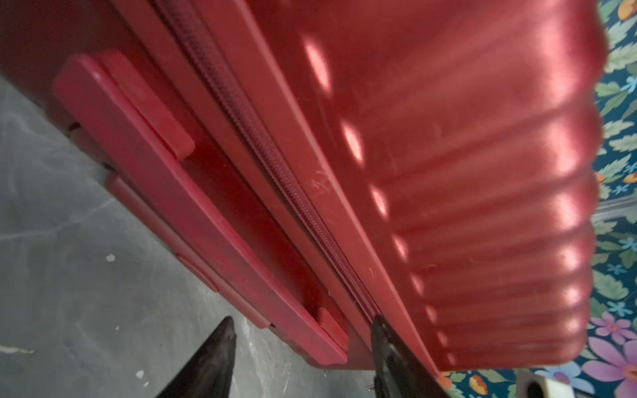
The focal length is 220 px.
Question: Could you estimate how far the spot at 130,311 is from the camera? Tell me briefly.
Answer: Approximately 14 centimeters.

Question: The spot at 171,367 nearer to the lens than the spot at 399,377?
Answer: No.

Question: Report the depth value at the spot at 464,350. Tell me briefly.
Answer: 17 centimeters.

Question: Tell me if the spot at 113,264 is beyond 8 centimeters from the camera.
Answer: Yes.

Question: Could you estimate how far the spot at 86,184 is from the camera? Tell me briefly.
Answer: The camera is 14 centimeters from the spot at 86,184.

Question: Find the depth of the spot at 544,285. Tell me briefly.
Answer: Somewhere near 12 centimeters.

